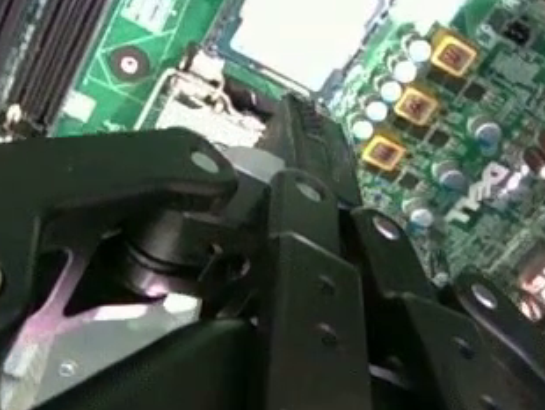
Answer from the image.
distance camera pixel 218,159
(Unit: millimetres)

Approx. 119 mm.

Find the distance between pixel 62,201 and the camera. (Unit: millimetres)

Approx. 91 mm.

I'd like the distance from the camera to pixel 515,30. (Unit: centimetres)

Approx. 20.2 cm.

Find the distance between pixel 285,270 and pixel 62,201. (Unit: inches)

Approx. 1.2 in.

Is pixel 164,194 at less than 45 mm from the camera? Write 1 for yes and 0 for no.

0

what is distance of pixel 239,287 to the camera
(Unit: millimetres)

Approx. 106 mm.

